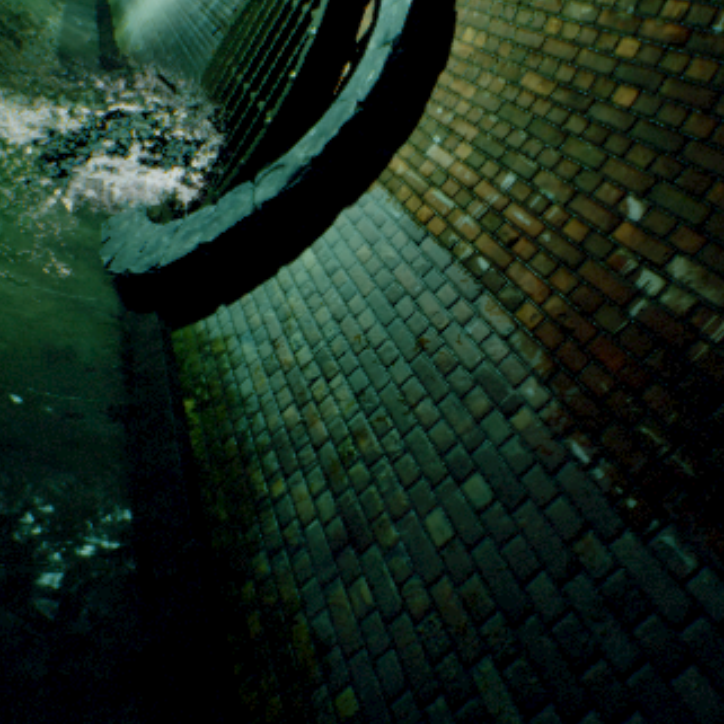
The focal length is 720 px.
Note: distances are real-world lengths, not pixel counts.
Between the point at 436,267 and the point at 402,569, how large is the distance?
1.43 meters

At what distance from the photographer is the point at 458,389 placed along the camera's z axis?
2789mm

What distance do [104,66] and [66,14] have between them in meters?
4.01

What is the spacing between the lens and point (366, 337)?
11.1 feet

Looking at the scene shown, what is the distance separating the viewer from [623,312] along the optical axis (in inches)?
95.4

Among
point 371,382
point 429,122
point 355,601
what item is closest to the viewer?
point 355,601

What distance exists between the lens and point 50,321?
470cm

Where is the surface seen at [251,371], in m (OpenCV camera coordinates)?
(-0.57, 0.05, 3.92)

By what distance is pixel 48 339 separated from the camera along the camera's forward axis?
451cm

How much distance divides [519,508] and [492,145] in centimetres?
195

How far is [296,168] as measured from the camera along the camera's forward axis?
4286 mm

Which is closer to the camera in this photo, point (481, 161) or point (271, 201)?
point (481, 161)

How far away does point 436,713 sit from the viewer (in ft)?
6.99

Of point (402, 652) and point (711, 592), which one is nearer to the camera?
point (711, 592)

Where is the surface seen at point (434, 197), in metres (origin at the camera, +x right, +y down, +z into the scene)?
(0.38, -0.84, 3.64)

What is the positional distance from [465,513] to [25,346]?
3025mm

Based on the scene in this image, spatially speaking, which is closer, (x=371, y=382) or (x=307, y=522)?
(x=307, y=522)

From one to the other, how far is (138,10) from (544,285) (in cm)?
1456

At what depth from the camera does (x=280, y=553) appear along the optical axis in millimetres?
2964

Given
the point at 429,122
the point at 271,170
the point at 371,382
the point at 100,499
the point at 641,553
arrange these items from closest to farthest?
the point at 641,553, the point at 371,382, the point at 100,499, the point at 429,122, the point at 271,170

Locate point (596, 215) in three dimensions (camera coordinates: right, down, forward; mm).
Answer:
(924, -575, 2741)

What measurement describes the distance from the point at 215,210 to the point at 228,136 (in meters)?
1.09

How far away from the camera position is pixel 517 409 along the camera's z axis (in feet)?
8.31
